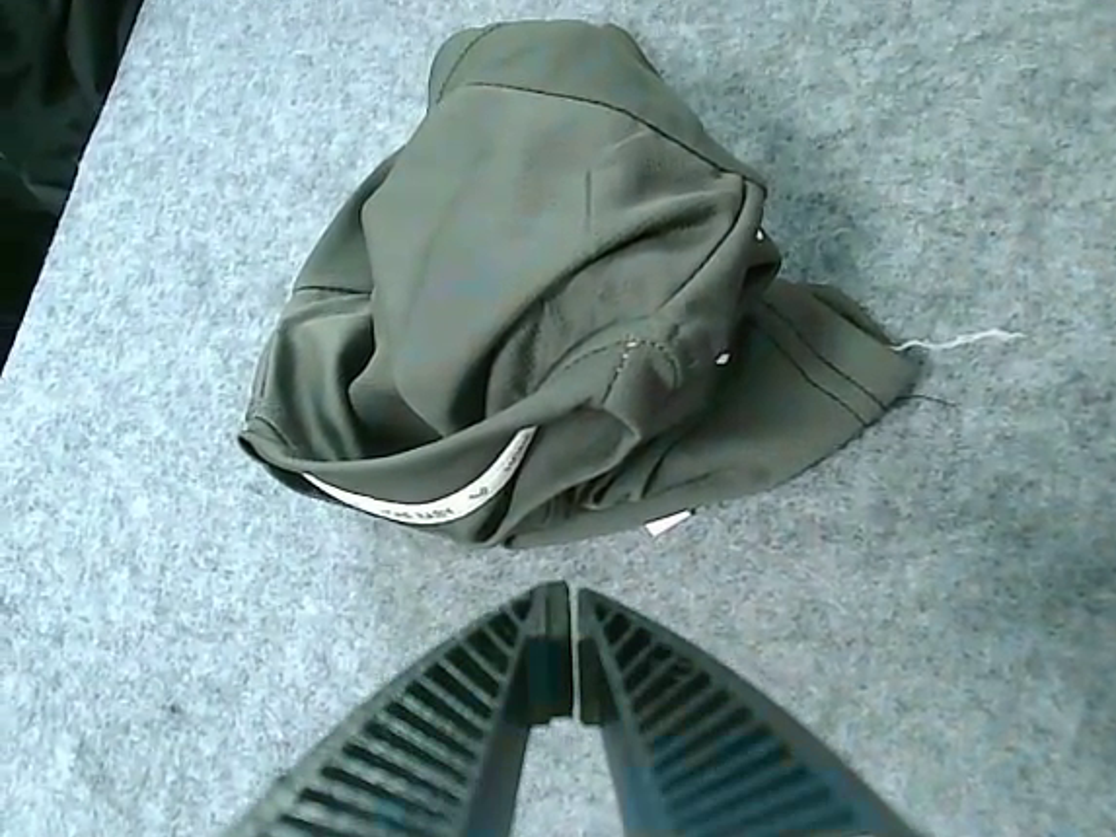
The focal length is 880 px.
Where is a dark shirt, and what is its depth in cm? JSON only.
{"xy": [546, 283], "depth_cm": 19.4}
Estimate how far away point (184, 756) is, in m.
0.30
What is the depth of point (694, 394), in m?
0.23
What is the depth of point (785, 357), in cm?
23.4
